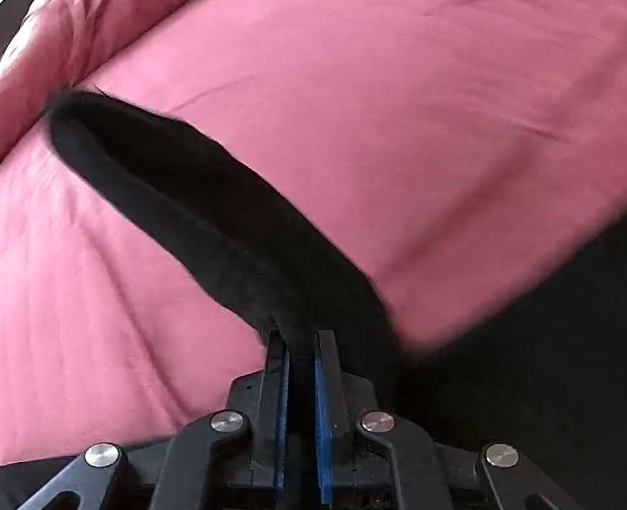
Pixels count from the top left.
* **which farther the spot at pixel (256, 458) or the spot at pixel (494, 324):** The spot at pixel (494, 324).
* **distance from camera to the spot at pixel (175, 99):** 532 millimetres.
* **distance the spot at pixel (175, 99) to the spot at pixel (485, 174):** 446 millimetres.
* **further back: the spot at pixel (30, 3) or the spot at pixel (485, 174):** The spot at pixel (30, 3).
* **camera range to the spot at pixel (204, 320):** 297 millimetres.
